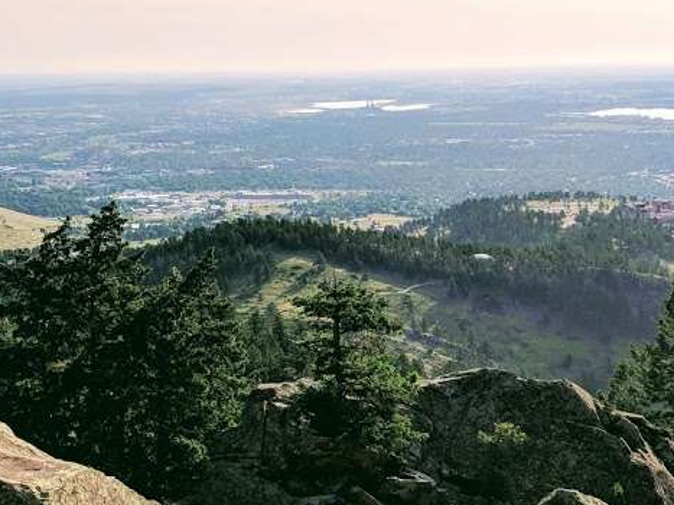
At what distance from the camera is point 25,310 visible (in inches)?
1541

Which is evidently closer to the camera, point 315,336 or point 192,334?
point 315,336

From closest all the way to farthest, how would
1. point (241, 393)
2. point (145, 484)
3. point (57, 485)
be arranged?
1. point (57, 485)
2. point (145, 484)
3. point (241, 393)

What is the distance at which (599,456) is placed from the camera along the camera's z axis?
30.8 meters

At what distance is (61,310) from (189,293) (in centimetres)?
668

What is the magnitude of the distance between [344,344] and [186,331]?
11413 mm

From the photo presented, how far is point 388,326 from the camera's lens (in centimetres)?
3132

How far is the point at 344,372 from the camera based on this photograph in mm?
31113

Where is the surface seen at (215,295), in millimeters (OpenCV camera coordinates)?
(-7473, 2661, 46879)

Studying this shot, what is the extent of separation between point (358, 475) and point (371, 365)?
4450 millimetres

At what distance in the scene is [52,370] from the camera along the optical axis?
127ft

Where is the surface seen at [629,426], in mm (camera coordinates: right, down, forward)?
(13120, 7789, 32769)

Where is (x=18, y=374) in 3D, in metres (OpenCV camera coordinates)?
(-16.20, 6.23, 39.07)

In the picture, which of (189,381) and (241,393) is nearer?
(189,381)

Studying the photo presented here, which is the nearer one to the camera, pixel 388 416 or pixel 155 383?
pixel 388 416

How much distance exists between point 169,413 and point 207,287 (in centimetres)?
892

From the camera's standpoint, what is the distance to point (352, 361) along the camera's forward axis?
31241 mm

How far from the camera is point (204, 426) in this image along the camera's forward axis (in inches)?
1560

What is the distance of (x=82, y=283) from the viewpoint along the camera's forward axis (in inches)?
1568

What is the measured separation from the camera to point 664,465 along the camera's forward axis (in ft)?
109

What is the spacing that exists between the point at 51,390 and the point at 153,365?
514 centimetres

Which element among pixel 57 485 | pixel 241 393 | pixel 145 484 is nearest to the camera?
pixel 57 485

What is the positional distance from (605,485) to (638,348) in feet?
95.3
